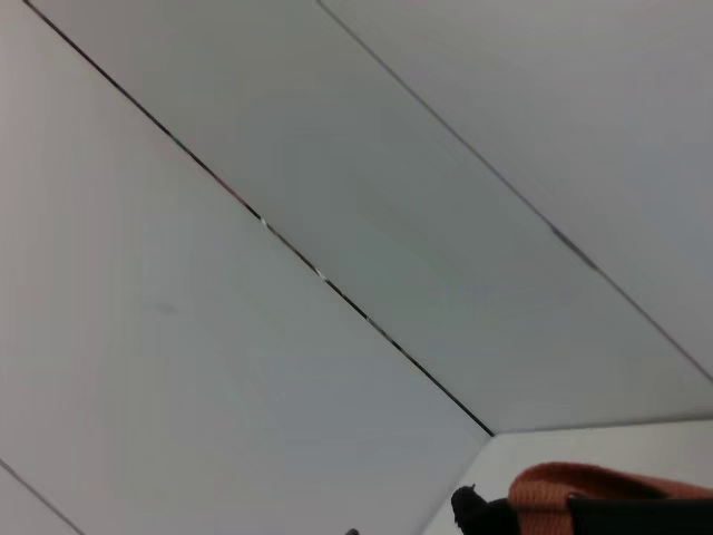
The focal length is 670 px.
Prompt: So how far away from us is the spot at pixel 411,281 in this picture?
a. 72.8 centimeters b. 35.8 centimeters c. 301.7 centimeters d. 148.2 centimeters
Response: a. 72.8 centimeters

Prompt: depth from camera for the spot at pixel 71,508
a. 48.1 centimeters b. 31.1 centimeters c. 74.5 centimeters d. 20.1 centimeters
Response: c. 74.5 centimeters

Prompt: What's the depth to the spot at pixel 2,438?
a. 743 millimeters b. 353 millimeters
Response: a. 743 millimeters

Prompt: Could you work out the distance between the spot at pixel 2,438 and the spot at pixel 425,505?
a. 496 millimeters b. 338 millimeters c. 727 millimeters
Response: a. 496 millimeters

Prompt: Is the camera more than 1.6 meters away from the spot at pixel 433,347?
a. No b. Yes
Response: a. No

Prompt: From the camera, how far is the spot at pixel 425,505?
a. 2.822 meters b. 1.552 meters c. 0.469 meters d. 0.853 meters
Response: d. 0.853 meters

